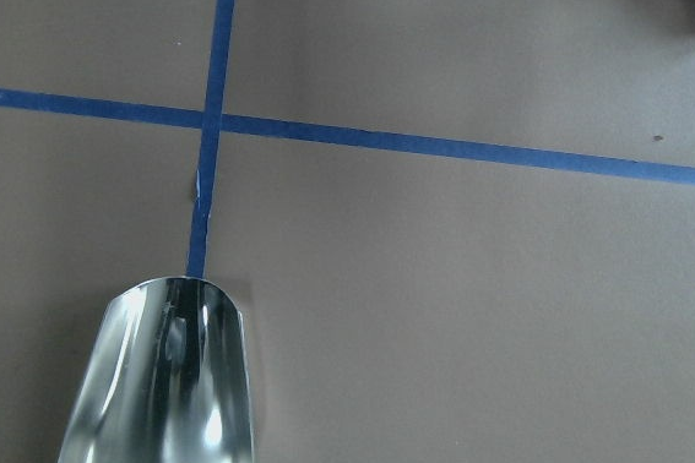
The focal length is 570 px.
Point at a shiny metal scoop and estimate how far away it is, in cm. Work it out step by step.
Position in the image: (159, 435)
Endpoints: (80, 391), (248, 391)
Span in pixels = 248 − 80 = 168 px
True span ≈ 8.6 cm
Distance = focal length × true span ÷ span in pixels = 570 × 8.6 ÷ 168 = 29.2 cm
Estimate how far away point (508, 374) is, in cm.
33.0
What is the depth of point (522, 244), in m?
0.330
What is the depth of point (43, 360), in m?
0.317
